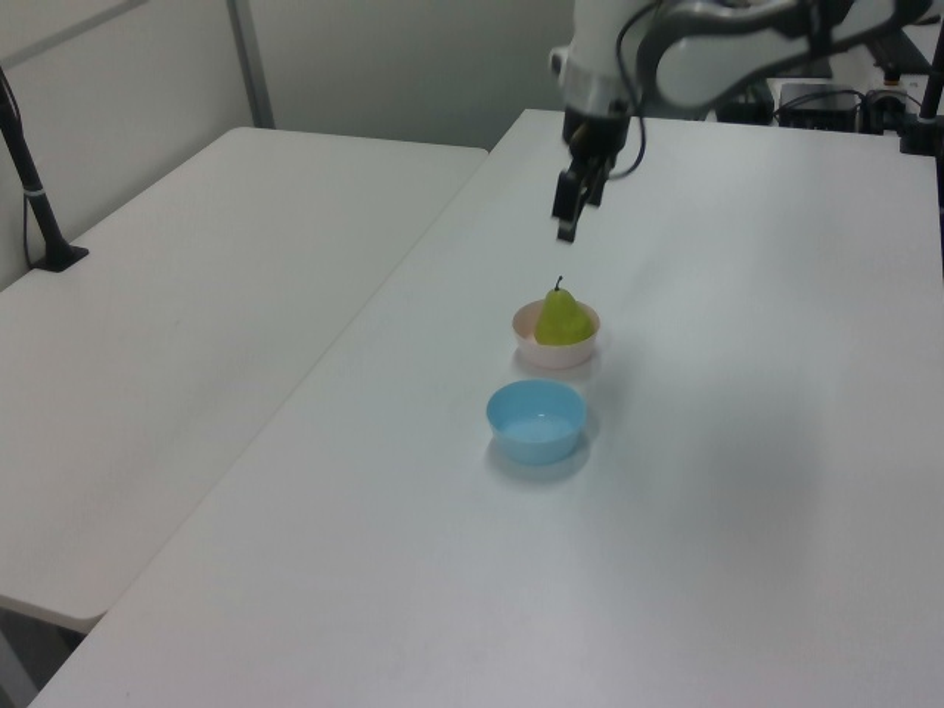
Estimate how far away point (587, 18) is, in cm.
90.9
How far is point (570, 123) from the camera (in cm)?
100.4
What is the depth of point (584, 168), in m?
1.020
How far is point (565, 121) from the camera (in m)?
1.013
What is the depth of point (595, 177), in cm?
103.9
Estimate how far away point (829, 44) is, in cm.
80.0
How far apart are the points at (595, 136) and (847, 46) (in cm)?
27.8
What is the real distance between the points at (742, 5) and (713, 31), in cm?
9.1
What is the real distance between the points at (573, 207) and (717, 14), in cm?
27.1
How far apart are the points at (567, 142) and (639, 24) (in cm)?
16.1
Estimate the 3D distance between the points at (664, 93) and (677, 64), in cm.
3.3
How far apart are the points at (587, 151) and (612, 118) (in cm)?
4.4
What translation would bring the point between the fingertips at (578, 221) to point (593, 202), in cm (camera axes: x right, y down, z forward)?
2.2, -2.8, 2.5
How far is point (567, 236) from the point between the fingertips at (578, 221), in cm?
5.9
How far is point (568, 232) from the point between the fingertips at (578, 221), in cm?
6.1
